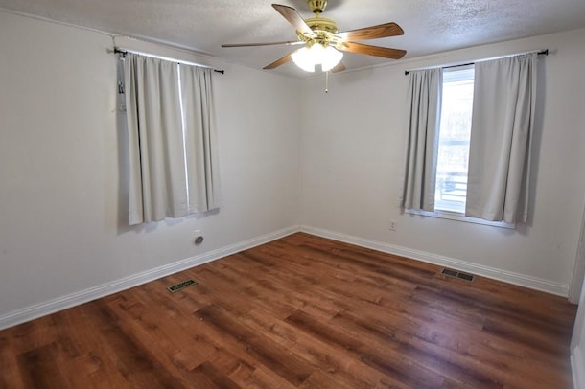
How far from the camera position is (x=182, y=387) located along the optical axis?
1794 mm

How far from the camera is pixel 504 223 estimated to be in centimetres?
304

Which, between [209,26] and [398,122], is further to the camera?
[398,122]

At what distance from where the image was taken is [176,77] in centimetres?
307

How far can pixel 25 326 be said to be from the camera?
2.39 meters

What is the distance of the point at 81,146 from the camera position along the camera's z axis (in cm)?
260

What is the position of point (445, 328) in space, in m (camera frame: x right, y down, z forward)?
(1.20, 1.04, 2.33)

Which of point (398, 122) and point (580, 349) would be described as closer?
point (580, 349)

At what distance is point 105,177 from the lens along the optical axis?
2.75 meters

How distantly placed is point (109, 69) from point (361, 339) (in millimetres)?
3096

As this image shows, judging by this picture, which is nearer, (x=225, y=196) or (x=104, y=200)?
(x=104, y=200)

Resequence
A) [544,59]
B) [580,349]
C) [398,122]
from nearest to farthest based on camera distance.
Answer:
[580,349]
[544,59]
[398,122]

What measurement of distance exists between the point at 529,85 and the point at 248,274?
3314mm

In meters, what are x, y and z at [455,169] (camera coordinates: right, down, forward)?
(1.83, -0.29, 3.35)

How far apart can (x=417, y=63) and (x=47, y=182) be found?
3824mm

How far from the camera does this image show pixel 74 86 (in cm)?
253

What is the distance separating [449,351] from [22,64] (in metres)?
3.76

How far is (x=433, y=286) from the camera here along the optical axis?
2.98 metres

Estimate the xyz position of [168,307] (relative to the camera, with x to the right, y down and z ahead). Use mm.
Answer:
(-1090, 989, 2663)

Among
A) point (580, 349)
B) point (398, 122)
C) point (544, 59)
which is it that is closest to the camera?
point (580, 349)

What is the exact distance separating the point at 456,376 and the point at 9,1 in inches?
152

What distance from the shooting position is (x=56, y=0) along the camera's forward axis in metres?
2.07

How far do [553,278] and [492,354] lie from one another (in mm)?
1396
